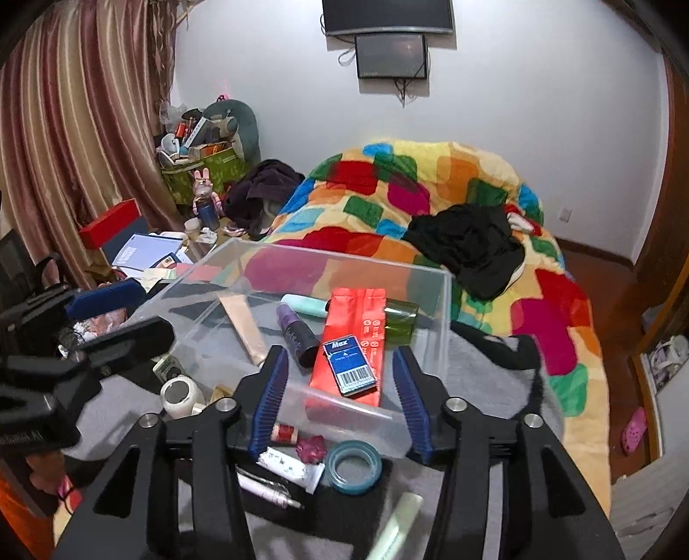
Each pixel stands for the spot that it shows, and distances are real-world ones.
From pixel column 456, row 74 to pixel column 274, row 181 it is 1.215 meters.
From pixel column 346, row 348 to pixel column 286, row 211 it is 0.686 meters.
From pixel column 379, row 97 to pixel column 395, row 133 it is 0.249 meters.
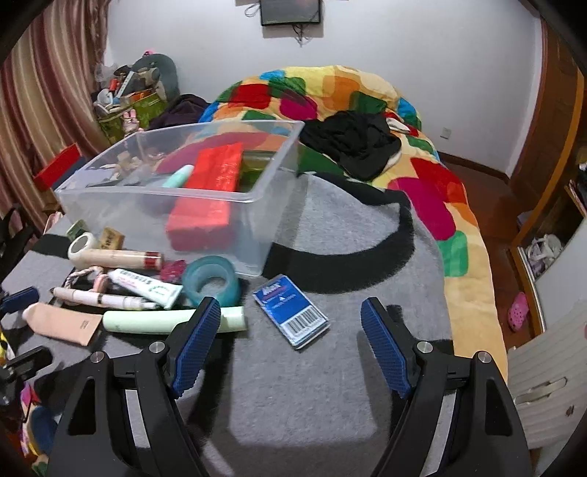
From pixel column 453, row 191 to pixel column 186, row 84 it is 1.931 meters.
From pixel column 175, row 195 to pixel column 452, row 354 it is 0.212 meters.
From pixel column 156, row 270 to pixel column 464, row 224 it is 0.506 meters.
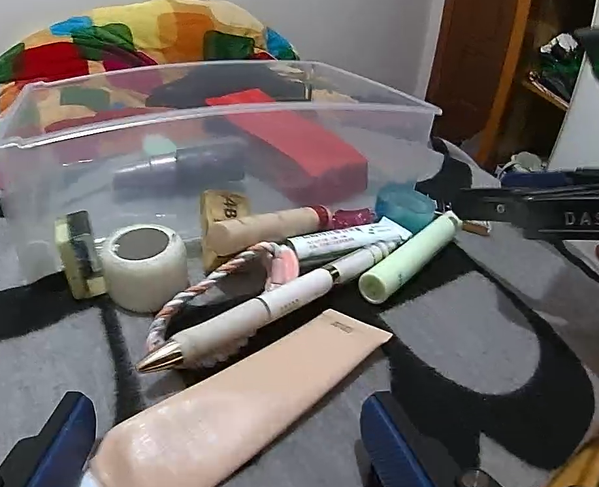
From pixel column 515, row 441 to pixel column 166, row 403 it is 0.131 meters.
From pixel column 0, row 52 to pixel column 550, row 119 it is 2.266 meters.
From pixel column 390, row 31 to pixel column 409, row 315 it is 2.390 meters.
